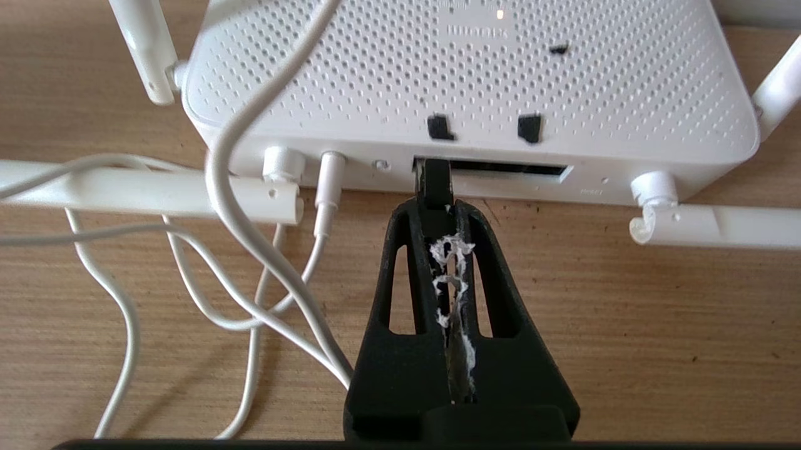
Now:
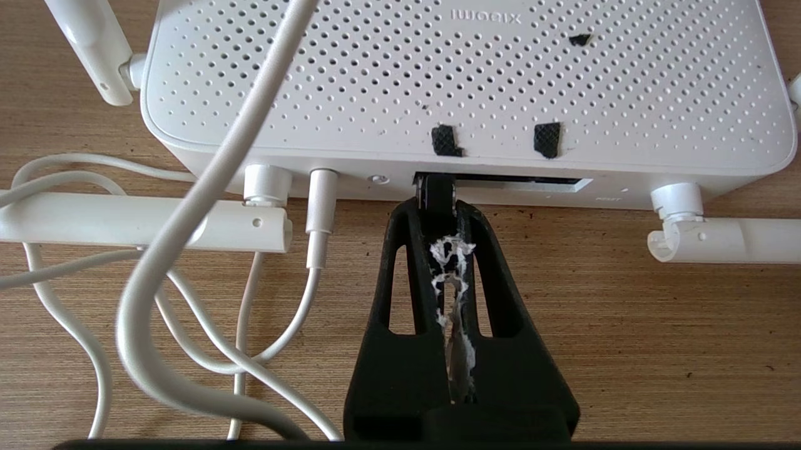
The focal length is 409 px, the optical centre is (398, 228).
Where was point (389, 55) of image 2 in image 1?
[393, 58]
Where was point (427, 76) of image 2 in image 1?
[424, 76]
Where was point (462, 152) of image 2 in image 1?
[454, 137]
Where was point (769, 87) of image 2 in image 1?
[731, 90]
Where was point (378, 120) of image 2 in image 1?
[381, 109]
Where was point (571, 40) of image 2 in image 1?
[551, 50]
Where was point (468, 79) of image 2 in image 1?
[460, 78]
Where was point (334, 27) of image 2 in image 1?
[347, 37]
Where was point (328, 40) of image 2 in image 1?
[341, 46]
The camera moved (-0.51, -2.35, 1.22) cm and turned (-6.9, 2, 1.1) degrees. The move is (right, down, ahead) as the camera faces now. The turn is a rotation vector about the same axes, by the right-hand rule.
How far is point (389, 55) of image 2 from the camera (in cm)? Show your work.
In image 1: (393, 58)
Lens distortion: small
With the camera's turn undone = (393, 58) rotated by (6.9, -2, -1.1) degrees = (374, -3)
Disparity in y = -3 - 55 = -58 px
Pixels from centre = -3 - 228 = -231 px
Depth = (focal length × move down - pixels from centre × move ahead) / disparity = (409 × (-2.35) - (-231) × 1.22) / (-58) = (-961.15 - (-281.82)) / (-58) = -679.33 / (-58) = 11.7 cm
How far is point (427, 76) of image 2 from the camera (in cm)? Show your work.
In image 1: (424, 76)
Lens distortion: small
With the camera's turn undone = (424, 76) rotated by (6.9, -2, -1.1) degrees = (407, 17)
Disparity in y = 17 - 76 = -59 px
Pixels from centre = 17 - 228 = -211 px
Depth = (focal length × move down - pixels from centre × move ahead) / disparity = (409 × (-2.35) - (-211) × 1.22) / (-59) = (-961.15 - (-257.42)) / (-59) = -703.73 / (-59) = 11.9 cm
